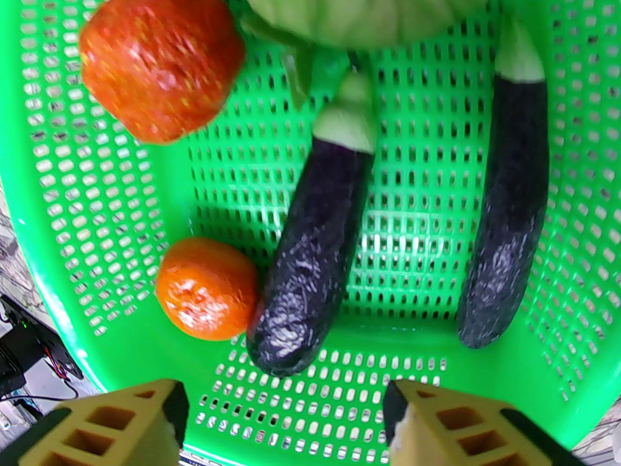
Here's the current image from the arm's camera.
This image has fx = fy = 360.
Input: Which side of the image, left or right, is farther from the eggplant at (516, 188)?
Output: Left.
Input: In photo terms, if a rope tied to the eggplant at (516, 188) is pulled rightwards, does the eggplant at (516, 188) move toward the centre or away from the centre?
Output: Away from the centre.
